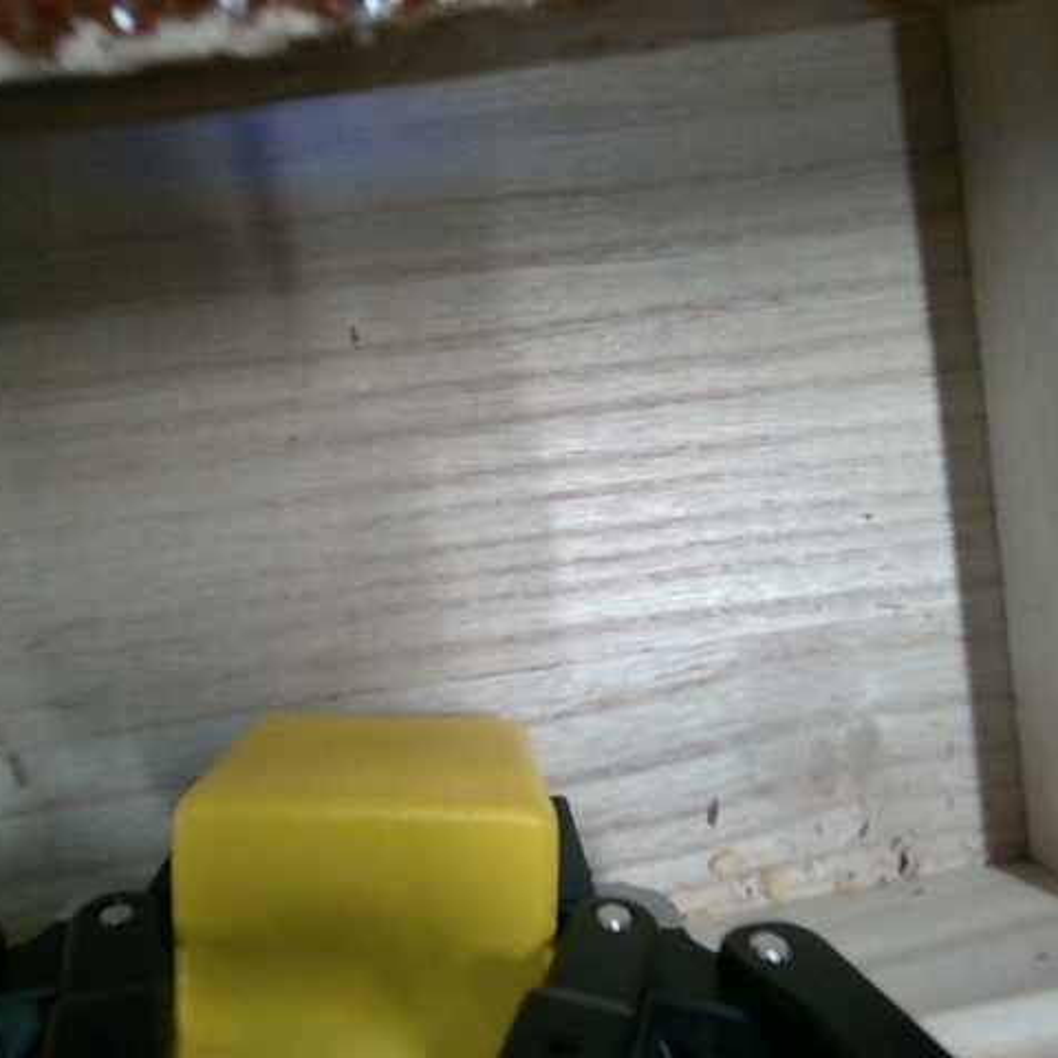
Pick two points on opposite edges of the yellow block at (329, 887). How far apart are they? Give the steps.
True size ≈ 5.0 cm
Edges: (175, 887), (556, 887)
Size in the image = 556 − 175 = 381 px
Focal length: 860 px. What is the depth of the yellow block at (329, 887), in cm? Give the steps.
Distance = focal length × true size ÷ size in the image = 860 × 5.0 ÷ 381 = 11.3 cm
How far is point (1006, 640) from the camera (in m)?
0.171
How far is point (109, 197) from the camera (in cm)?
15.6
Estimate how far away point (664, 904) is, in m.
0.142
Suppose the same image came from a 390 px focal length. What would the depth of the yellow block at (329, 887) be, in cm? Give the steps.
Distance = focal length × true size ÷ size in the image = 390 × 5.0 ÷ 381 = 5.1 cm
